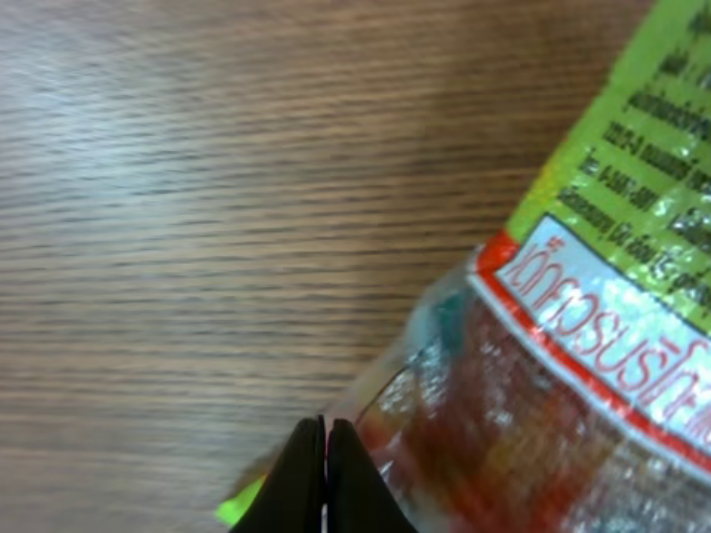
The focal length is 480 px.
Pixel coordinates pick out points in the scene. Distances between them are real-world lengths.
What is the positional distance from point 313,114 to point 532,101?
44mm

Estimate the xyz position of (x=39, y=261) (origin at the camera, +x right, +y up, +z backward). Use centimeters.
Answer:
(-8.1, 0.1, -11.8)

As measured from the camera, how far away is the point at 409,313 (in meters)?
0.11

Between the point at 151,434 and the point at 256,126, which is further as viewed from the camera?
the point at 151,434

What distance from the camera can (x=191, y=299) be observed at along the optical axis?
11.4cm

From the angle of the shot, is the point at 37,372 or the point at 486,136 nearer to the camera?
the point at 486,136

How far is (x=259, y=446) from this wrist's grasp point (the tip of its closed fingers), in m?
0.03

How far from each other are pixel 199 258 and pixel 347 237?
3.6cm

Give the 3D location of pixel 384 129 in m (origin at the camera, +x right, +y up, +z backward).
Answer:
(0.006, 0.029, -0.101)

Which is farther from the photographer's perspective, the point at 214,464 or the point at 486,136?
the point at 214,464

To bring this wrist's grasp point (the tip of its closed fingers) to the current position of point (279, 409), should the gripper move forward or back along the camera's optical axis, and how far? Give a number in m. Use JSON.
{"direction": "forward", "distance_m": 0.023}

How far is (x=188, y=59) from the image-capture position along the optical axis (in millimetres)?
103

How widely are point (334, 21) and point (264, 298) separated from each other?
0.06 metres

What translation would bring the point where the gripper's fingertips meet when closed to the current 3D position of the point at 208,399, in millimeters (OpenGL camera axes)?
(-31, 1, -25)

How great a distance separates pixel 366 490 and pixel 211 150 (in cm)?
7.8

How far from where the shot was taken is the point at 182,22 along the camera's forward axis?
101mm

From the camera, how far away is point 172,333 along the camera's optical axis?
0.384 feet

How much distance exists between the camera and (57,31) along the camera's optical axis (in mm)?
105

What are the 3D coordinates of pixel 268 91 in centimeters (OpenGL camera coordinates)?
(-1.9, 3.8, -10.2)

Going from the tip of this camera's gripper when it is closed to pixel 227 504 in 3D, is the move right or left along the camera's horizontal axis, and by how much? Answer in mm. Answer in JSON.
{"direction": "left", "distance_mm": 28}

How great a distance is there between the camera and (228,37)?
0.10 metres

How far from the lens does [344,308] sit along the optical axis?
0.11m

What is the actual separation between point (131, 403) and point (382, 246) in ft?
0.26

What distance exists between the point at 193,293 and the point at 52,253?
0.129ft

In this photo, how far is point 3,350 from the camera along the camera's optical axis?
125 millimetres
